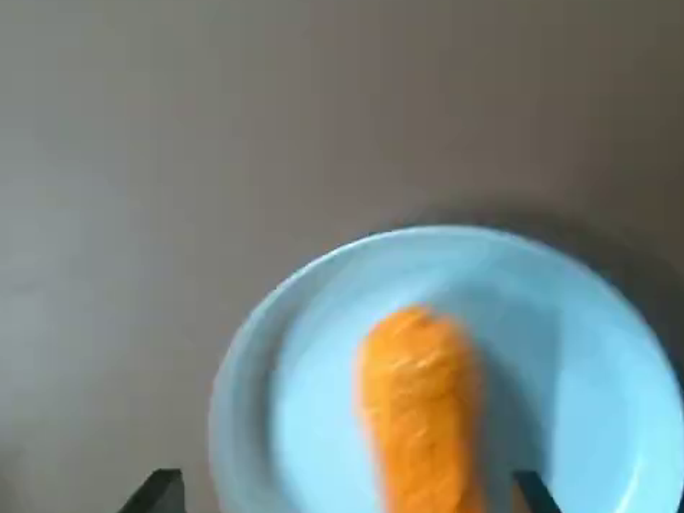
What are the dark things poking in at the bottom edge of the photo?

They look like the tips of the gripper's fingers.

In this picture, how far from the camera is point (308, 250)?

0.238 m

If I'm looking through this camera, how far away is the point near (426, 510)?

0.203 m

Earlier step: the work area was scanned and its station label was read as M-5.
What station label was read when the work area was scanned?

The station label was read as M-5.

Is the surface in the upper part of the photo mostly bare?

Yes, it's bare.

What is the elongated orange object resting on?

It is resting on a round light-blue plate.

